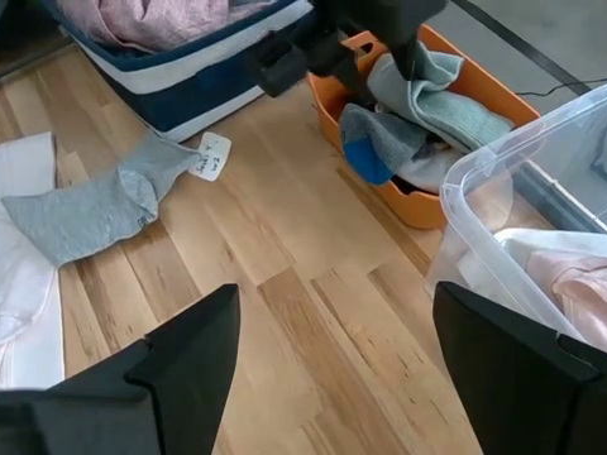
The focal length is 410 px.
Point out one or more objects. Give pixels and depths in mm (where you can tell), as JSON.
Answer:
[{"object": "grey-green cloth", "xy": [96, 209], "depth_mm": 397}, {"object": "clear bin", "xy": [550, 140]}]

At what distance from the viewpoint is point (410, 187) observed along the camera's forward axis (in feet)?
1.28

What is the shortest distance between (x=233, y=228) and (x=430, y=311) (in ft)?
0.66

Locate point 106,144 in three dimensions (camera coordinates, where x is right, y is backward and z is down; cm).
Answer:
(-22.1, -45.8, -9.3)

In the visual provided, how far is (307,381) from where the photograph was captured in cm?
33.3

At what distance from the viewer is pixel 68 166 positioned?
1.457ft

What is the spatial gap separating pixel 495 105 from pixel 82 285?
0.42 m

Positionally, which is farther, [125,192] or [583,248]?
[125,192]

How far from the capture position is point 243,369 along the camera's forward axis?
0.34 meters

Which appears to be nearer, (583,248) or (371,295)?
(583,248)

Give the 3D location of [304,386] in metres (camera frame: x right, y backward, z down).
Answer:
(0.000, -0.331, 0.129)

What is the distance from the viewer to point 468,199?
26.2cm

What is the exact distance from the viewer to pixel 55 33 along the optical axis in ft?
1.78

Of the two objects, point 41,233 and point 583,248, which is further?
point 41,233

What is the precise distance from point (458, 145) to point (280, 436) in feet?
0.94

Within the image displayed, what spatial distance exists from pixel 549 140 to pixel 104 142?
435 mm

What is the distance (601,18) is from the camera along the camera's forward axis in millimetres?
1865

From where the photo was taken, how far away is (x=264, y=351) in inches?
13.57
